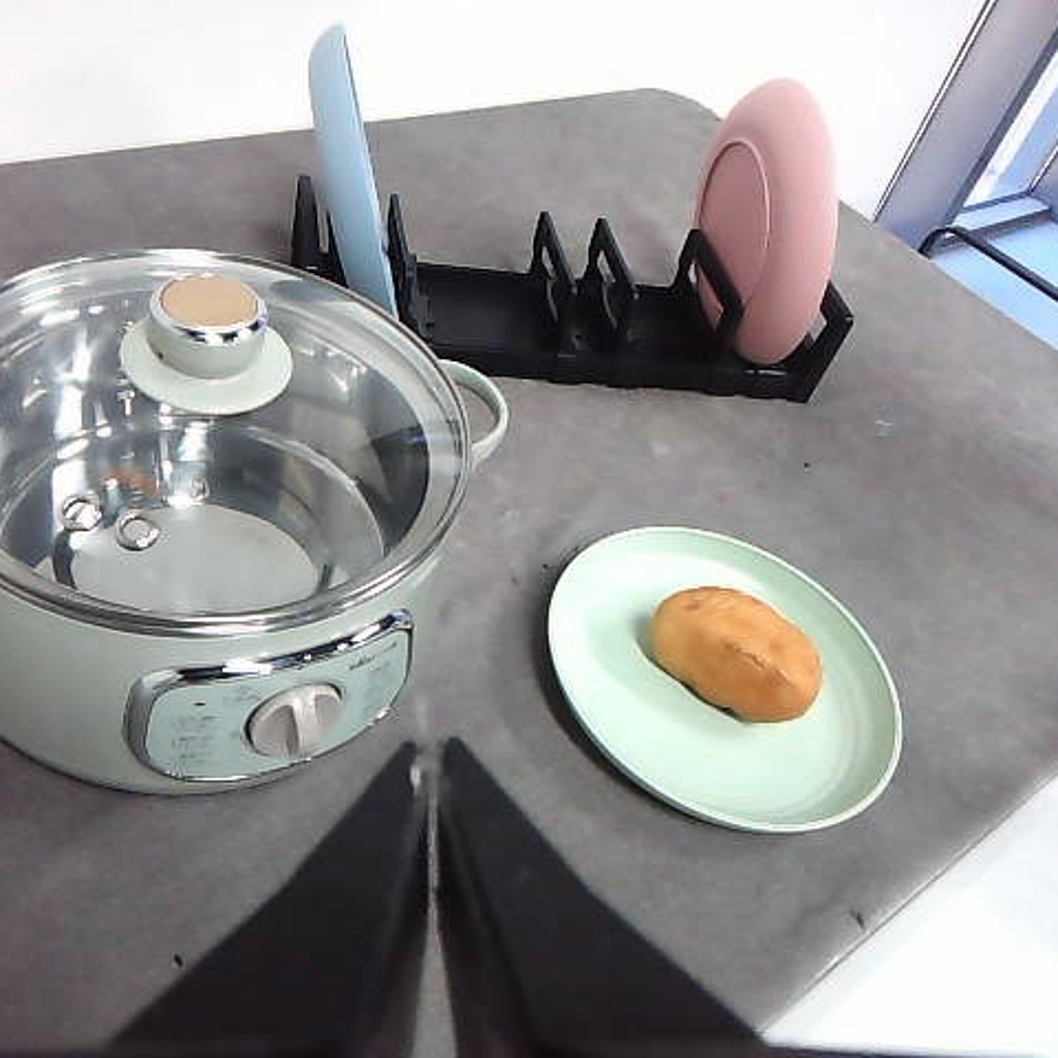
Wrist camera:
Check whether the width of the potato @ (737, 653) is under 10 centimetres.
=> Yes
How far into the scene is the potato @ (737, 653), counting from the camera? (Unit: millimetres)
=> Somewhere near 533 millimetres.
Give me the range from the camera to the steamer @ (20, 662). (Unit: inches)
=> The depth is 15.3 inches.
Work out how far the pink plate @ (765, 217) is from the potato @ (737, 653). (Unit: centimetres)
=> The distance is about 31.8 centimetres.
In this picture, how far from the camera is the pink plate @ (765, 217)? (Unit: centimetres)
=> About 67.7 centimetres.
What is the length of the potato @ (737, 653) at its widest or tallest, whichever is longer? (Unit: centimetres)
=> My estimate is 9.5 centimetres.
